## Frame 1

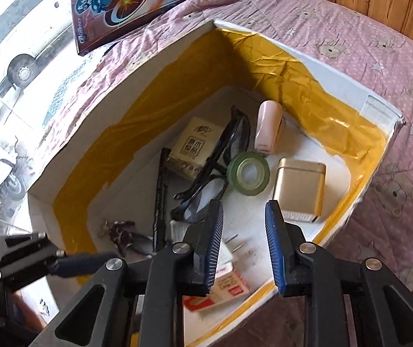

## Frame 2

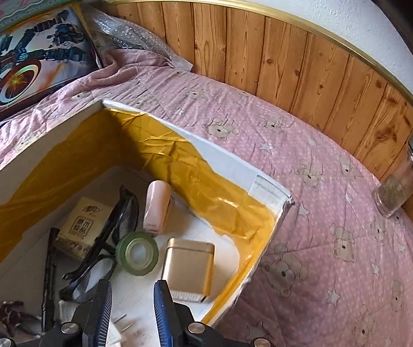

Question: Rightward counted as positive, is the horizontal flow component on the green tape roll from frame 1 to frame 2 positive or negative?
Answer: negative

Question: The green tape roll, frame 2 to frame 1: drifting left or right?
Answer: right

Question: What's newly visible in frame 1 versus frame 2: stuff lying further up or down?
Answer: down

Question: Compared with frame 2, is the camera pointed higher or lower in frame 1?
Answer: lower

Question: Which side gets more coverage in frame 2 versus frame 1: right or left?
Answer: right

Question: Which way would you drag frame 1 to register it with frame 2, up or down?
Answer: down

